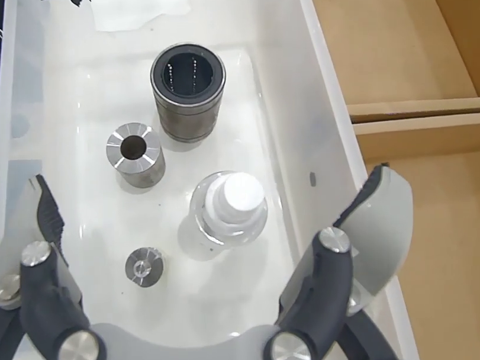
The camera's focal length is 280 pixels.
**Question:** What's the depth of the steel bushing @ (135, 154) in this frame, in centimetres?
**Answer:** 20.8 centimetres

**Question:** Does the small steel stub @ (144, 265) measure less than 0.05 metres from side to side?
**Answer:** yes

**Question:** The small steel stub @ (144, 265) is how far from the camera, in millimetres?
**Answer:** 181 millimetres

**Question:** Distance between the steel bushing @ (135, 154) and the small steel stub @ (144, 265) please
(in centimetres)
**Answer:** 7.8 centimetres

